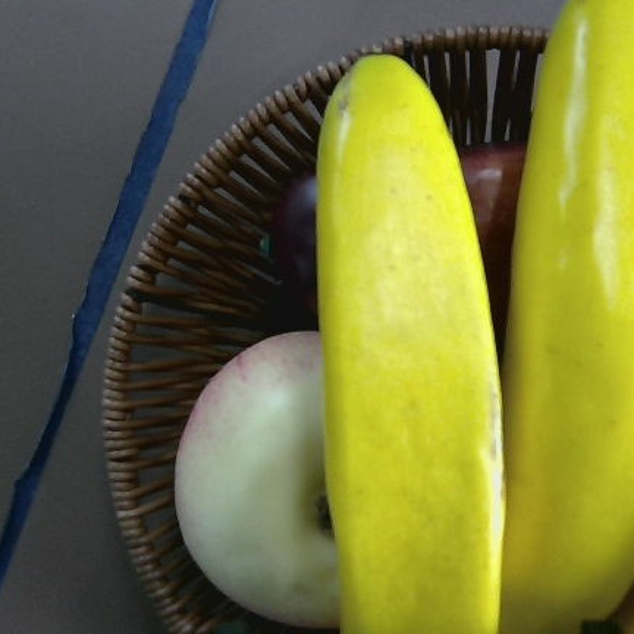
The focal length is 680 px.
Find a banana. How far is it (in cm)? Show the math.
Pixel: (413, 421)
Edge pixels: (323, 348), (493, 341)
Size in the image = √((493 - 323)² + (348 - 341)²) = 170 px
Physical size ≈ 3.3 cm
Depth = focal length · physical size / size in the image = 680 · 3.3 / 170 = 13.2 cm
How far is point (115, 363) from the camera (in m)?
0.208
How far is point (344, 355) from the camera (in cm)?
13.3
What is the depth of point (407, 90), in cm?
15.1
